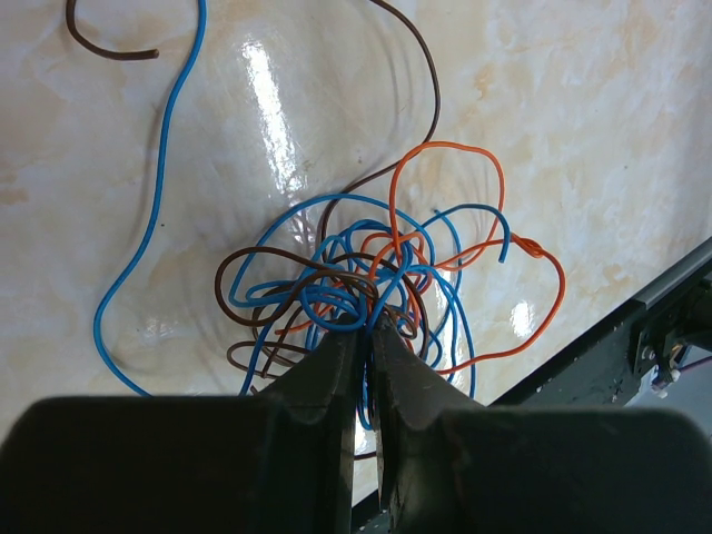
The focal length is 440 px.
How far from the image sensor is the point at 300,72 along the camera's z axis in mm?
151

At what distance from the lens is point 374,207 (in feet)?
0.615

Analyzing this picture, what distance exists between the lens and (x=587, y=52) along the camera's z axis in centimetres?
23.3

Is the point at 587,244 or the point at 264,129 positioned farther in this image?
the point at 587,244

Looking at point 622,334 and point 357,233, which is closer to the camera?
point 357,233

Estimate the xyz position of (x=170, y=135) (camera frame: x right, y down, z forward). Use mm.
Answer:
(-59, -41, 134)

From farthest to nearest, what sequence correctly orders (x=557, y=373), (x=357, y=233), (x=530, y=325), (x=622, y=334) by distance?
(x=622, y=334), (x=557, y=373), (x=530, y=325), (x=357, y=233)

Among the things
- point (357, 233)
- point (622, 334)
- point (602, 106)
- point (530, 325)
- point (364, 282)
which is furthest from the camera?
point (622, 334)

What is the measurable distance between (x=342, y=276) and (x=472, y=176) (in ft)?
0.356

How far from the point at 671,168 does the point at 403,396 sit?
1.184 ft

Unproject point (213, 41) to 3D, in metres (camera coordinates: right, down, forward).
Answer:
(-0.046, -0.069, 0.132)

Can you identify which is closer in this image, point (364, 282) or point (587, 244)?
point (364, 282)

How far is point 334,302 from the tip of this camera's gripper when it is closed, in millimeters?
18

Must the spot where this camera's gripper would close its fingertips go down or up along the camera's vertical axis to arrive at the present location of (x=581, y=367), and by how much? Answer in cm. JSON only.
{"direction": "down", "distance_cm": 6.3}

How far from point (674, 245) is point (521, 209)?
24.0 centimetres

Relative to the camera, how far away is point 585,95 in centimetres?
24.4

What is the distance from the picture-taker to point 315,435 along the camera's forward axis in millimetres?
46

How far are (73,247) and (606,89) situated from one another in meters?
0.280

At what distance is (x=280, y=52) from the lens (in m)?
0.144

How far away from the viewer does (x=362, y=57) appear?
0.529 ft

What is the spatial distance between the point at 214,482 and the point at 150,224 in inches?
4.95

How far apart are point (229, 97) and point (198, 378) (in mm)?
104

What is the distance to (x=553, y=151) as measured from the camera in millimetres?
244

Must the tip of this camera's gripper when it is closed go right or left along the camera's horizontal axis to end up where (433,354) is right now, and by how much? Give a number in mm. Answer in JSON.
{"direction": "right", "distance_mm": 39}

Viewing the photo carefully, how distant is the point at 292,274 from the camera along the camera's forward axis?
0.576 ft

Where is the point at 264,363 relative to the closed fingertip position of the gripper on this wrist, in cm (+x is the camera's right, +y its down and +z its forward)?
(-4.2, 2.1, 3.2)

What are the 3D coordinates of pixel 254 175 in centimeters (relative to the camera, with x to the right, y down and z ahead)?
(-3.8, -3.3, 15.3)
